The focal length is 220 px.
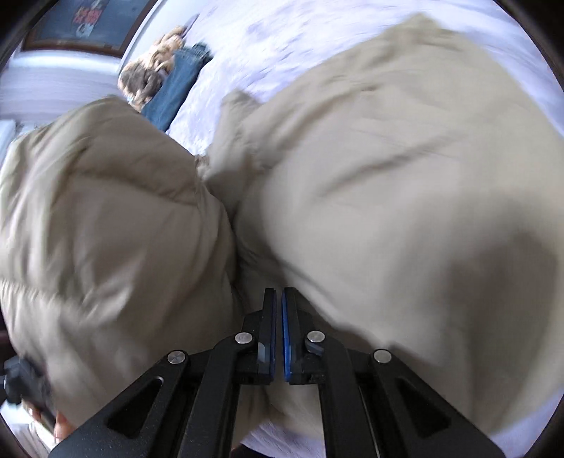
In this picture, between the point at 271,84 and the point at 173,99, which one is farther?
the point at 173,99

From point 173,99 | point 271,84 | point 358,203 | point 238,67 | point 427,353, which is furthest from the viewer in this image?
point 173,99

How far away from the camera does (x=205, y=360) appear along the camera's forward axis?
6.7cm

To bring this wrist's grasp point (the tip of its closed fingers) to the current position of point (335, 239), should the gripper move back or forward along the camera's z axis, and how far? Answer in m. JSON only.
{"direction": "back", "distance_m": 0.032}

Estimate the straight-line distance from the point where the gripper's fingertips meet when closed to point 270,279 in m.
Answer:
0.014

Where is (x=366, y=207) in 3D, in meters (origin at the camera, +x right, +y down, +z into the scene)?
(0.040, -0.015, 0.090)

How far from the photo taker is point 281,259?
0.122 m

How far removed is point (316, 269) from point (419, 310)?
2.10 inches

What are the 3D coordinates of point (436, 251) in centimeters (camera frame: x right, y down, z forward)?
(6.2, 0.4, 6.7)

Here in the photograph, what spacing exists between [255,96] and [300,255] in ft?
0.724

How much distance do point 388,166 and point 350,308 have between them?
68 mm

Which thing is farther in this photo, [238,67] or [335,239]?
[238,67]

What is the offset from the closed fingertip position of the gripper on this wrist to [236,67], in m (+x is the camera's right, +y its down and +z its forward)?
(-0.060, -0.296, 0.115)

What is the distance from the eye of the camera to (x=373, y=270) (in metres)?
0.084

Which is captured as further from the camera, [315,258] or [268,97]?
[268,97]

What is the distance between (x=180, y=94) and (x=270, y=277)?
2.013ft

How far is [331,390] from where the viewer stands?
0.050 m

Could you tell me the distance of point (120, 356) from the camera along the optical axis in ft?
0.201

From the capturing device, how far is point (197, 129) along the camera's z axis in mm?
353

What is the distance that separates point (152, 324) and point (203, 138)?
33.8cm

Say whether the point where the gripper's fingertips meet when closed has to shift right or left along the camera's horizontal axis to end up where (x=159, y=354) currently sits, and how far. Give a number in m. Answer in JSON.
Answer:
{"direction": "left", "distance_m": 0.052}

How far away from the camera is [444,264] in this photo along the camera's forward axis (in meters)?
0.065

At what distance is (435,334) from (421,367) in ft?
0.052

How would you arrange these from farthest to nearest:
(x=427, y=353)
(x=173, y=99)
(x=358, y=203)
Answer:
(x=173, y=99) > (x=358, y=203) > (x=427, y=353)

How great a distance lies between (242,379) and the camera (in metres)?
0.064

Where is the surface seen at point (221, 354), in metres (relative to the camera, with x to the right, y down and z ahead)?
(-0.019, 0.039, 0.066)

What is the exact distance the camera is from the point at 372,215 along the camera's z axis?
0.286 feet
